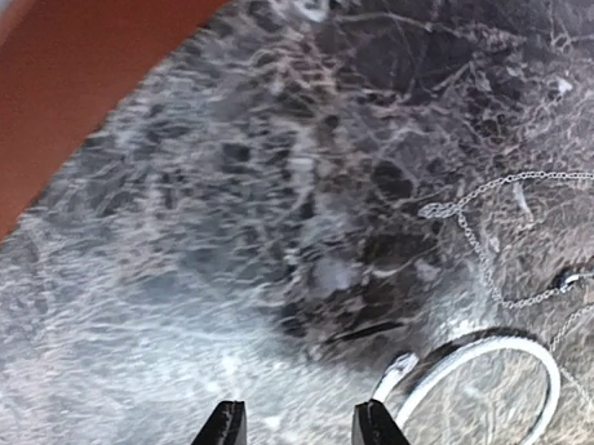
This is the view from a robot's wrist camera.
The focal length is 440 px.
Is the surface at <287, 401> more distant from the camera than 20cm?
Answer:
No
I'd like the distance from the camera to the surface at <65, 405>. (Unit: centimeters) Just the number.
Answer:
13.8
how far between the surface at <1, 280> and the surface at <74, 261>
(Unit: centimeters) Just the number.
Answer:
3.6
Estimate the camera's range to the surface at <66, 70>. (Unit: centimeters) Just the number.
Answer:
7.5
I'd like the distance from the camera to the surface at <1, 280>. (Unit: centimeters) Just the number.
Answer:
12.9
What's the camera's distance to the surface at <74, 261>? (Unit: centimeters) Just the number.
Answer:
12.3
